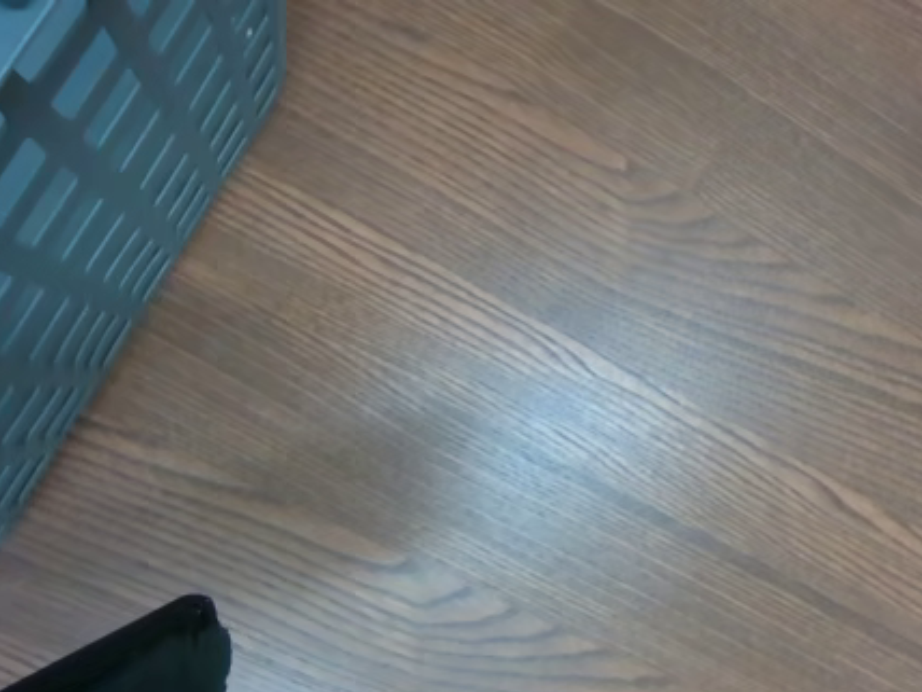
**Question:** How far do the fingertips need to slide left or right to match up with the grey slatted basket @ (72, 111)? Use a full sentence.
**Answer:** The left/right gap between the gripper fingers and the grey slatted basket measures 5.4 inches to the left.

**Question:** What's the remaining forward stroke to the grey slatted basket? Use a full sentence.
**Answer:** The forward distance from the fingertips along the tool axis to the grey slatted basket is 5.3 inches.

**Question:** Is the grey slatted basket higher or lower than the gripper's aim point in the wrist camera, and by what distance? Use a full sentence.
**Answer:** In the gripper frame, the vertical correction needed to align with the grey slatted basket is 2.3 inches up.

